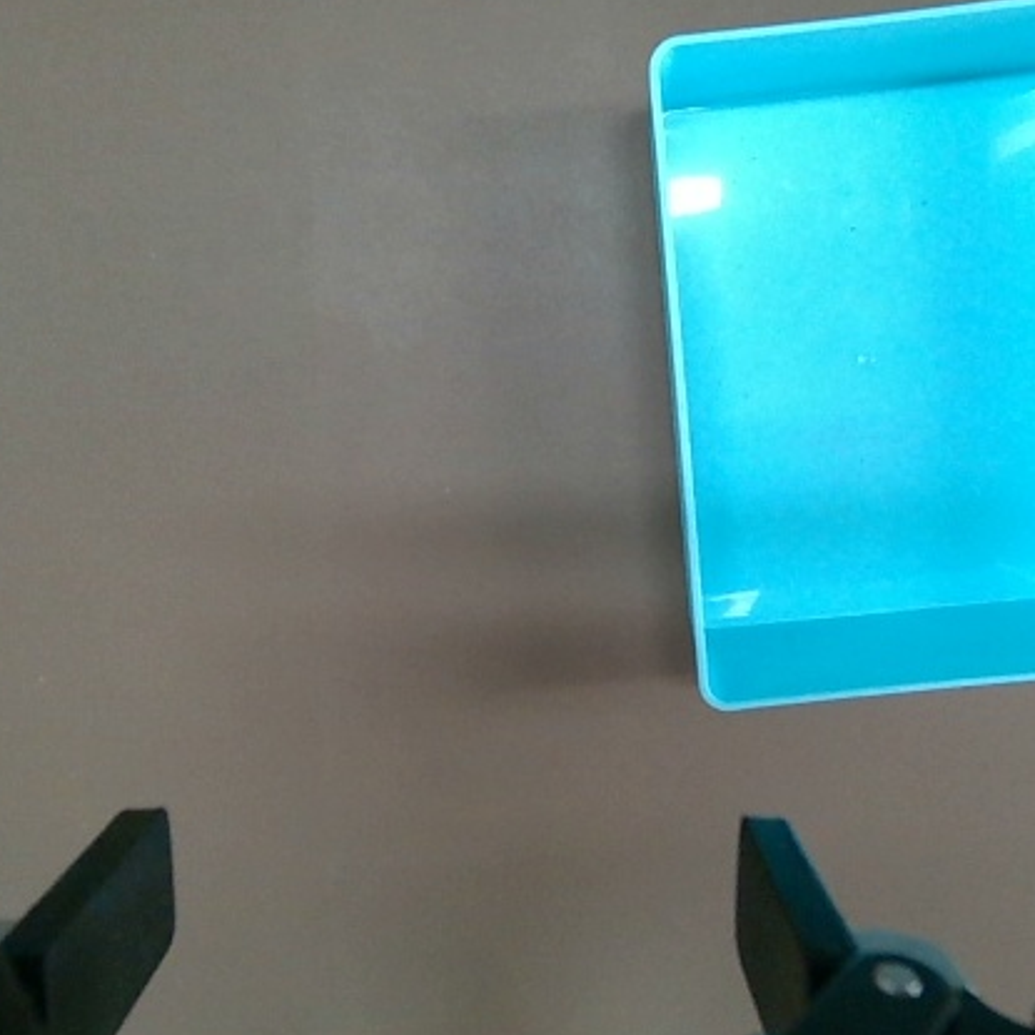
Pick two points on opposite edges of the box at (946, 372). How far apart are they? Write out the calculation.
Actual size ≈ 32.5 cm
Edge pixels: (917, 13), (972, 684)
Size in pixels = √((972 - 917)² + (684 - 13)²) = 673 px
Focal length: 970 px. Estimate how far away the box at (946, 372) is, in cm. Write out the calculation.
Depth = focal length × actual size / size in pixels = 970 × 32.5 / 673 = 46.8 cm
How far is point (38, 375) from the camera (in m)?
0.563
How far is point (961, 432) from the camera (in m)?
0.556
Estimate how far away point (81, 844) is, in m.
0.610
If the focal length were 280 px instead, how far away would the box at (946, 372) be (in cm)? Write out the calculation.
Depth = focal length × actual size / size in pixels = 280 × 32.5 / 673 = 13.5 cm
